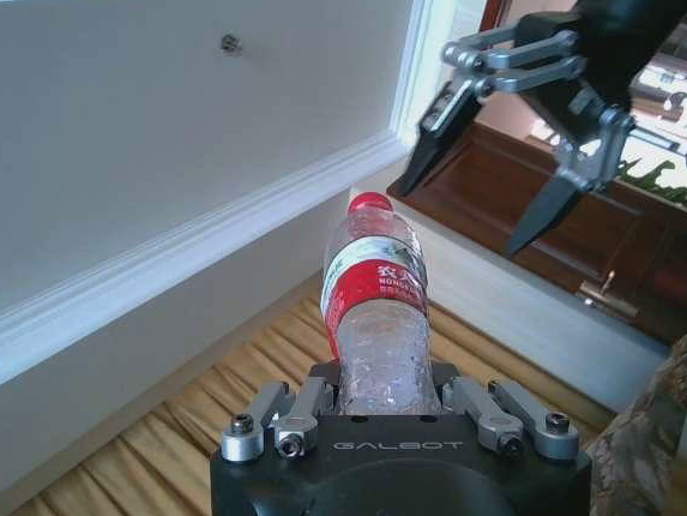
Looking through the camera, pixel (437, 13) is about 79.1in away.
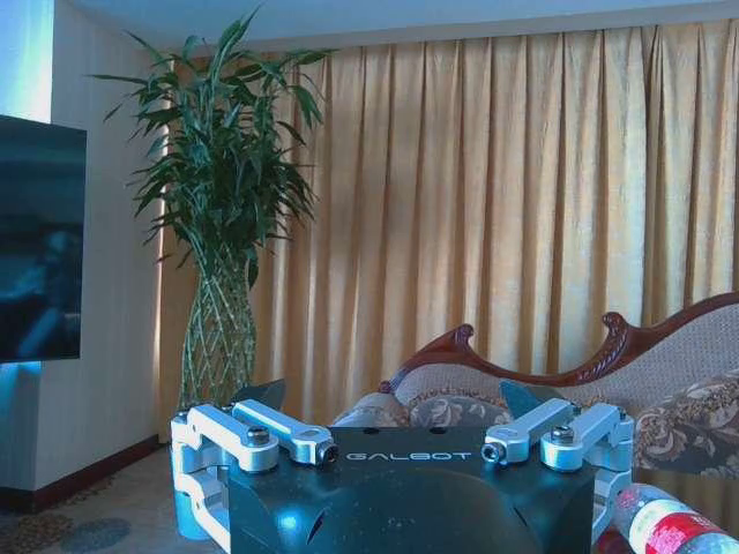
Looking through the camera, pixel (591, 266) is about 87.6in away.
